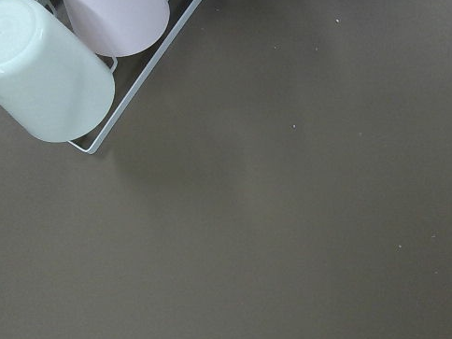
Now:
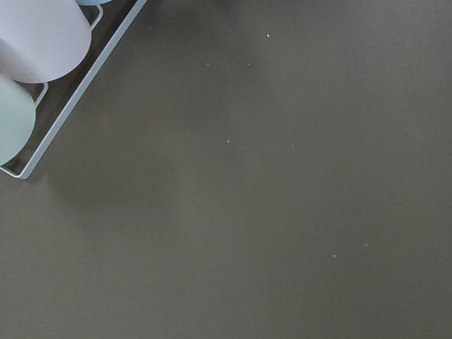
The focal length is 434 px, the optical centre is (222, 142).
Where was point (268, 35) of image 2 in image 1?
[337, 21]
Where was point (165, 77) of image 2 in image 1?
[232, 58]
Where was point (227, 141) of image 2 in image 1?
[292, 125]
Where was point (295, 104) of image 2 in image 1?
[363, 91]
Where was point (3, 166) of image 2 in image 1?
[72, 141]
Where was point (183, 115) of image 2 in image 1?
[248, 97]
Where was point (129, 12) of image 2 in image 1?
out of view
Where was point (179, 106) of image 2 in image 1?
[245, 89]
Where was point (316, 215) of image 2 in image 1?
[380, 204]
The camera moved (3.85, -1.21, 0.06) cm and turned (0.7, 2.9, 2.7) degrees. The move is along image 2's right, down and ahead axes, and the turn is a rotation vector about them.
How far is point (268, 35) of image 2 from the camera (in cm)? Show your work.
In image 1: (337, 21)
Lens distortion: small
Without the rotation = (337, 21) rotated by (-0.7, -2.9, -2.7) degrees = (308, 23)
Disparity in x = 308 - 268 = 40 px
Pixels from centre = 308 - 222 = 86 px
Depth = (focal length × move right - pixels from centre × move ahead) / disparity = (434 × 3.85 - 86 × 0.06) / 40 = (1670.9 - 5.16) / 40 = 1665.74 / 40 = 41.6 cm
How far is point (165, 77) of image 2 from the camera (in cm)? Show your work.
In image 1: (232, 58)
Lens distortion: small
Without the rotation = (232, 58) rotated by (-0.7, -2.9, -2.7) degrees = (206, 64)
Disparity in x = 206 - 165 = 41 px
Pixels from centre = 206 - 222 = -16 px
Depth = (focal length × move right - pixels from centre × move ahead) / disparity = (434 × 3.85 - (-16) × 0.06) / 41 = (1670.9 - (-0.96)) / 41 = 1671.86 / 41 = 40.8 cm
